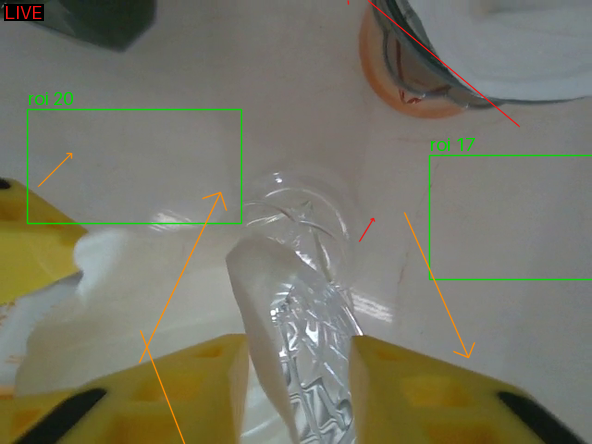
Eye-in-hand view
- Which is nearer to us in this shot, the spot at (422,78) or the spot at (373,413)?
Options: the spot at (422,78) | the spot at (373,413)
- the spot at (373,413)
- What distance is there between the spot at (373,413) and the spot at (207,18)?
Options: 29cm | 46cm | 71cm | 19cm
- 29cm
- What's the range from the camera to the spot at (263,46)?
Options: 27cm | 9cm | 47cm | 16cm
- 27cm
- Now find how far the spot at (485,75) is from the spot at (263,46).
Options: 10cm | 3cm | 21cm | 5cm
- 21cm
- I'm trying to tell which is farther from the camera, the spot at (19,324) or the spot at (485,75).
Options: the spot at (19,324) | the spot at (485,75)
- the spot at (19,324)
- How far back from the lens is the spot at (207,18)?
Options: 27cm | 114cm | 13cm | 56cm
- 27cm
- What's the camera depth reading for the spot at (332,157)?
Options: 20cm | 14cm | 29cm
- 29cm
